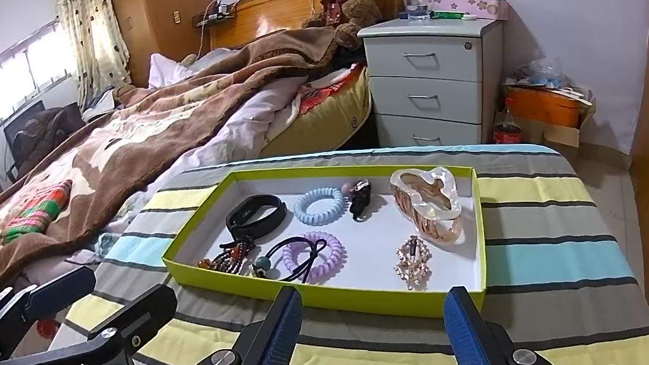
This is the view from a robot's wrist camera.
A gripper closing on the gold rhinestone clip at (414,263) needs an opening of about 33 millimeters.
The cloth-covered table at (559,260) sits 239 millimeters from the camera.
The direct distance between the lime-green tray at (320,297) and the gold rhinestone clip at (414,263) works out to 81 millimeters.
